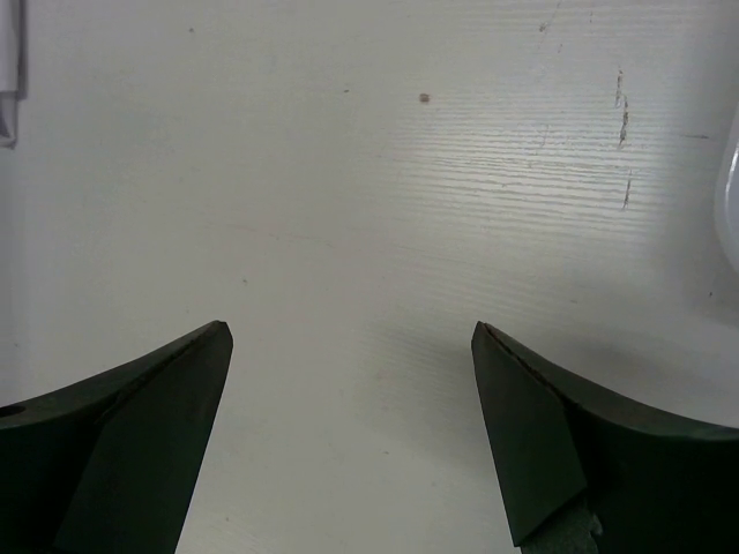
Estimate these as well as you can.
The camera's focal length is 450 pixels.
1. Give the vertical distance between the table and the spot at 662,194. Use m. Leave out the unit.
0.000
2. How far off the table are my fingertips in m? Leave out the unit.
0.139
